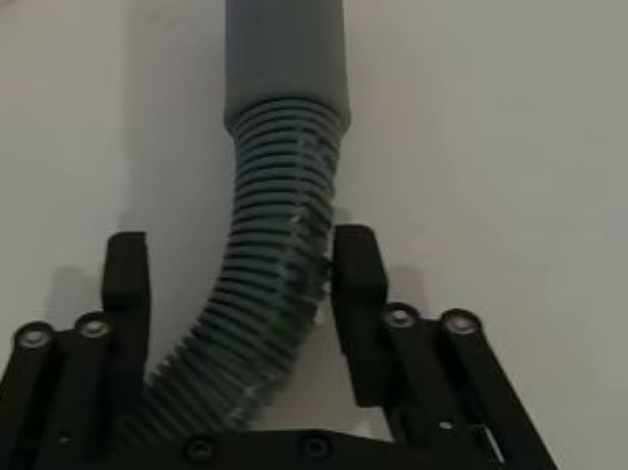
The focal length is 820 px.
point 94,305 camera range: 16 centimeters.
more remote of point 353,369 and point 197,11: Point 197,11.
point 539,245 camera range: 17 centimeters.
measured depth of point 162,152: 17 centimeters.
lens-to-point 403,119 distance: 17 centimeters.
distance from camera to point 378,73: 17 centimeters.
